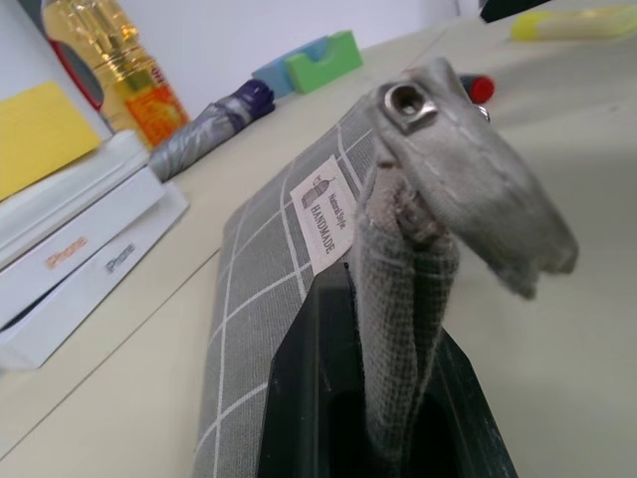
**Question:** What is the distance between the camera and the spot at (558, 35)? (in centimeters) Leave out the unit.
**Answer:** 32.5

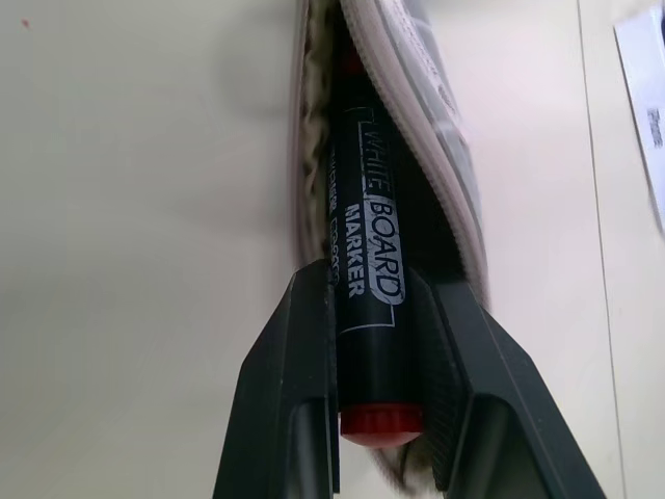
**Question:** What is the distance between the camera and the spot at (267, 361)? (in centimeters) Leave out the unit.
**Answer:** 6.5

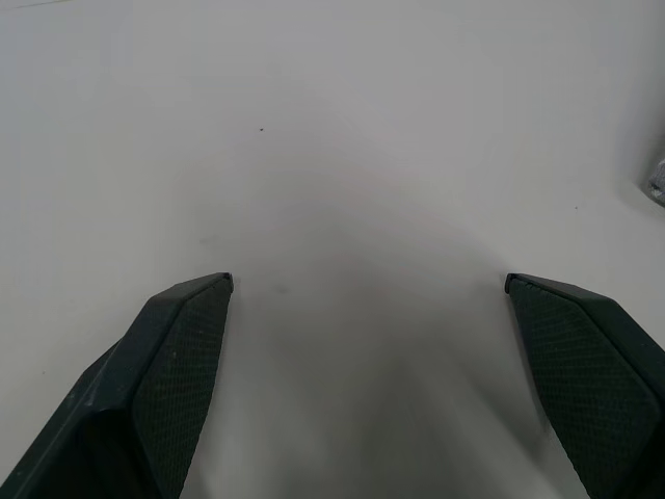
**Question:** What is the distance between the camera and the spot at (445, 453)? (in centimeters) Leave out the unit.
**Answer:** 8.5

